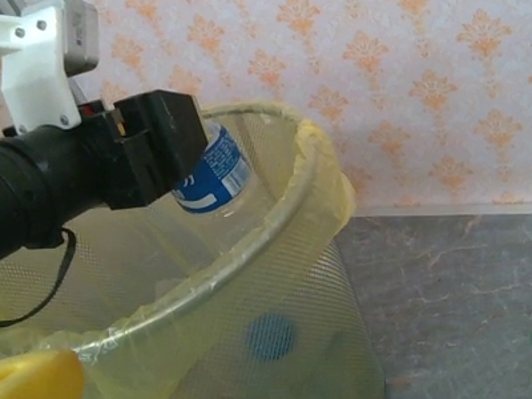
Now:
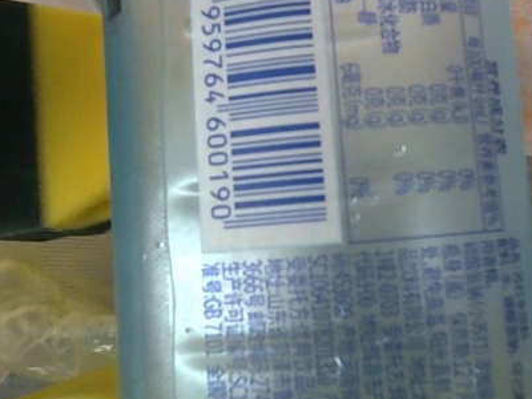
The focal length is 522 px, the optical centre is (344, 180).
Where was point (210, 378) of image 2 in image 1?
moved
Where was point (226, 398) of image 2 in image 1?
moved
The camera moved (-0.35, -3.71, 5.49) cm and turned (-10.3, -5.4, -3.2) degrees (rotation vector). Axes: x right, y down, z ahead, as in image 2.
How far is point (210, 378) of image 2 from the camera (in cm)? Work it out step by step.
Same point in image 1: it moved, so can't triangulate
Estimated depth ≈ 5.4 cm
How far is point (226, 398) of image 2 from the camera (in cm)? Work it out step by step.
Same point in image 1: it moved, so can't triangulate
Estimated depth ≈ 5.4 cm
